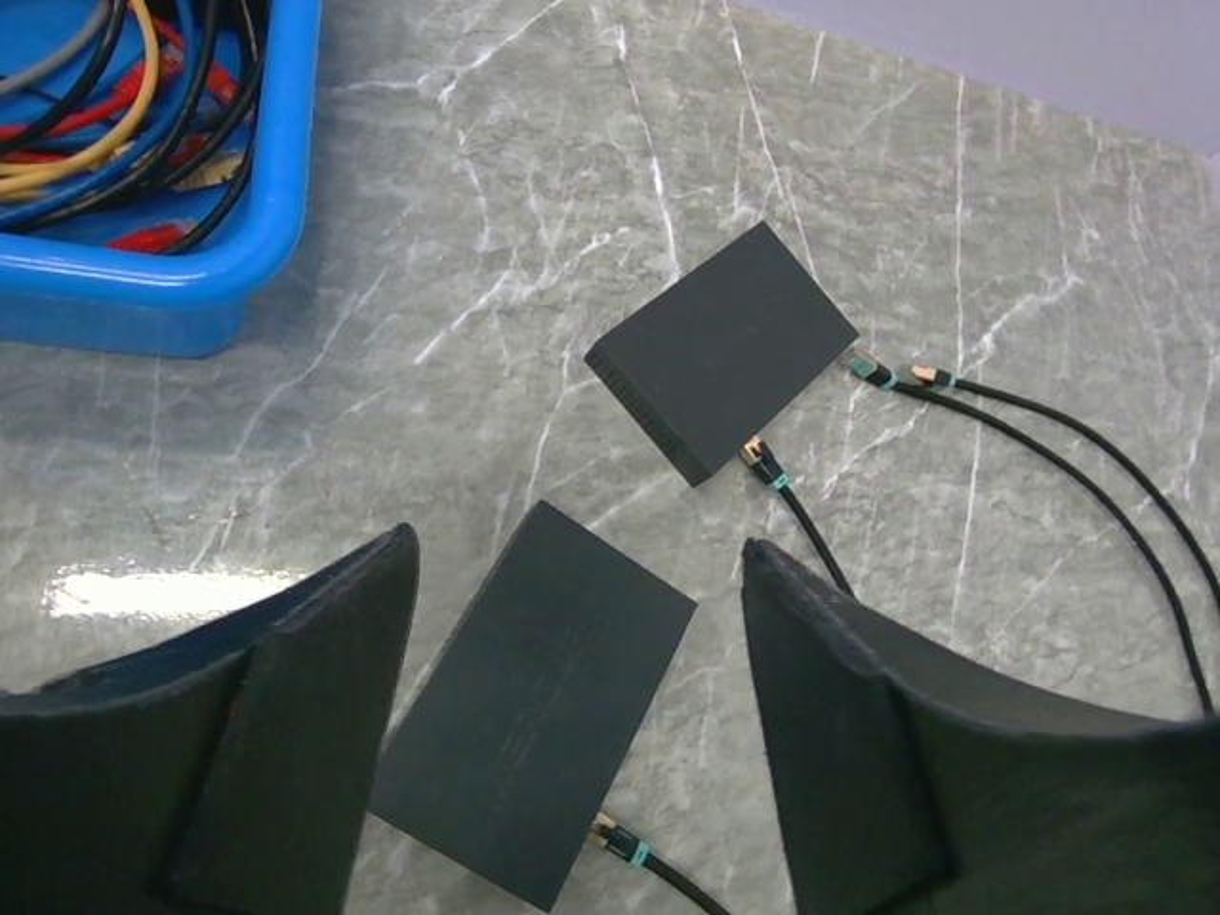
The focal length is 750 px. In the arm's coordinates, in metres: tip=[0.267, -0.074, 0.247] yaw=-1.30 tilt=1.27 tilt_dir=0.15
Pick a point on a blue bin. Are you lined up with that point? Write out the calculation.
Blue bin: pixel (193, 286)
Where the gripper would land, going straight down: (418, 661)
Offset right in the picture: about -0.103 m
Offset up in the picture: about 0.105 m
Picture right, in the arm's axes = (cos(yaw), sin(yaw)) = (cos(-1.30), sin(-1.30)) = (0.267, -0.964)
Picture up, in the arm's axes = (-sin(yaw), cos(yaw)) = (0.964, 0.267)
Move = offset right * picture right + offset up * picture up = -0.103 * (0.267, -0.964) + 0.105 * (0.964, 0.267) = (0.074, 0.127) m
Goal = tip + move = (0.267, -0.074) + (0.074, 0.127) = (0.341, 0.053) m
Distance to move = sqrt(0.074^2 + 0.127^2) = 0.147 m
Lined up (within 0.02 m)? 0.147 >= 0.02, so no
